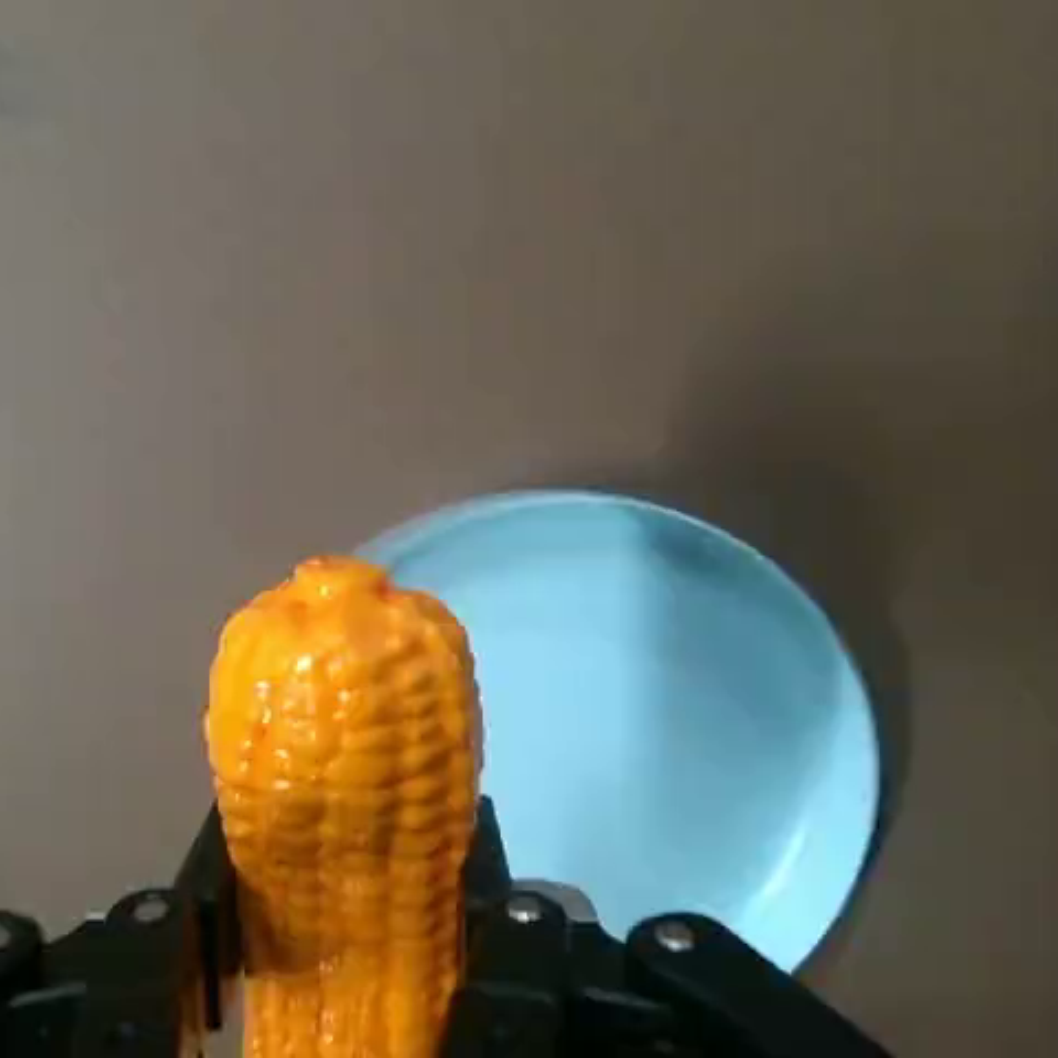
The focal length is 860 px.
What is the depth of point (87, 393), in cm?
24.9
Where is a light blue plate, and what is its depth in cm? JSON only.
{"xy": [684, 748], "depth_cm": 25.8}
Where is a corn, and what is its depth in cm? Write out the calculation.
Pixel: (342, 706)
Edges: (221, 807), (474, 807)
Span in the image = 474 - 221 = 253 px
True span ≈ 3.6 cm
Depth = focal length * true span / span in the image = 860 * 3.6 / 253 = 12.2 cm
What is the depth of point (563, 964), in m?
0.10
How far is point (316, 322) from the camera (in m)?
0.24
